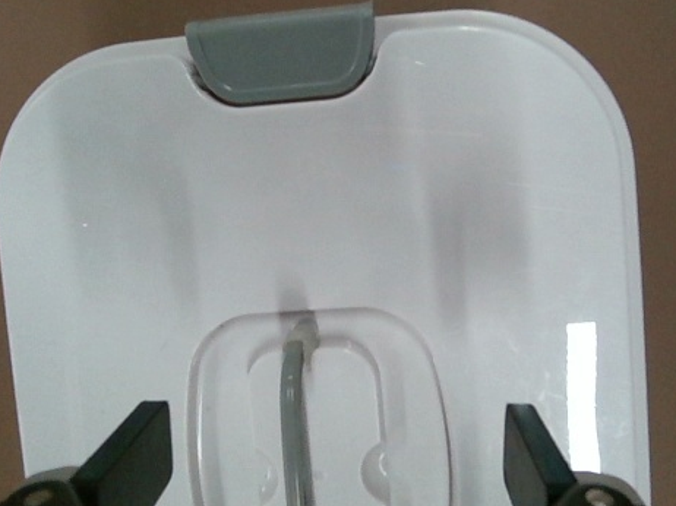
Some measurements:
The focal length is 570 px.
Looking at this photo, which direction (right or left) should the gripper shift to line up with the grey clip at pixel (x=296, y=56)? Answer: left
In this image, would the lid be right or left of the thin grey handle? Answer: right
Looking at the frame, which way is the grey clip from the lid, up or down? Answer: up
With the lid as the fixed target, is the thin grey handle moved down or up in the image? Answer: up
